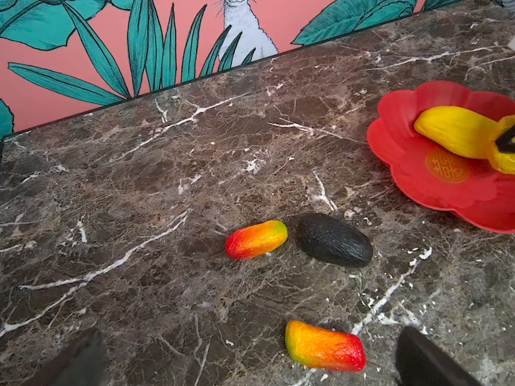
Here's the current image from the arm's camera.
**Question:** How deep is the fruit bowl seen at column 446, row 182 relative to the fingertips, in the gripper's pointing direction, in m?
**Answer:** 0.315 meters

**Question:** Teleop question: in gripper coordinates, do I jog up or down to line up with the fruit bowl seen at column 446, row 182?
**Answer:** Down

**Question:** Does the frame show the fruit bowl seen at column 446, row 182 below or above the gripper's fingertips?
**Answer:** Above

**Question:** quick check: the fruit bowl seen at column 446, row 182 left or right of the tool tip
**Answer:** Right

